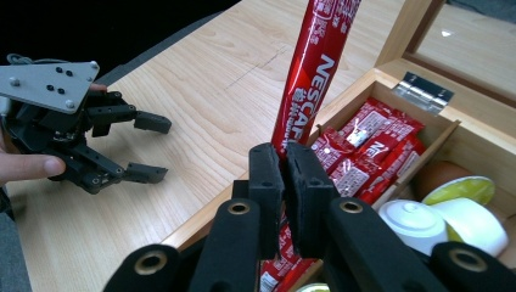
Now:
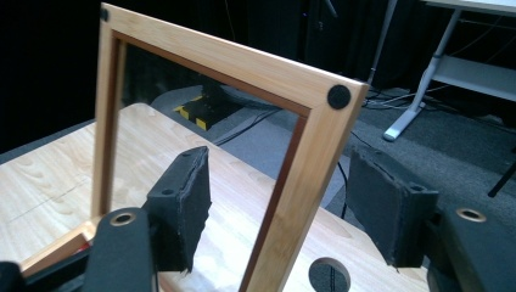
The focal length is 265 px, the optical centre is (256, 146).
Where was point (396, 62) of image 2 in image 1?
out of view
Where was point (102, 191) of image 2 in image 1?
[428, 15]
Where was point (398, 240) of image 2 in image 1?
on the gripper
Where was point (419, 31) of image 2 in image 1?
out of view
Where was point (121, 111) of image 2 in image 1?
out of view
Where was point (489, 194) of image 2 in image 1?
out of view
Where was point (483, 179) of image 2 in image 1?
out of view
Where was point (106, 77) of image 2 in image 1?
out of view
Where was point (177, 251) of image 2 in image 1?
on the gripper
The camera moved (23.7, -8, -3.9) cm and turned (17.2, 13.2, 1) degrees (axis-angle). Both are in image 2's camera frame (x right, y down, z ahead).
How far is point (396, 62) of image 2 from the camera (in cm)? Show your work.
Match in image 1: out of view, so can't triangulate
Depth by eye ≈ 181.0 cm
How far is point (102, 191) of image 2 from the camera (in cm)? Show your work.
Match in image 1: (428, 15)
Lens distortion: small
Without the rotation = (428, 15) rotated by (-17.2, -13.2, -1) degrees = (339, 110)
Shift in x = 339 − 102 = 237 px
Pixels from centre = 339 − 256 = 83 px
Depth = (focal length × move right − pixels from centre × move ahead) ÷ shift = (265 × 23.7 − 83 × (-3.9)) ÷ 237 = (6280.5 − (-323.7)) ÷ 237 = 6604.2 ÷ 237 = 27.9 cm
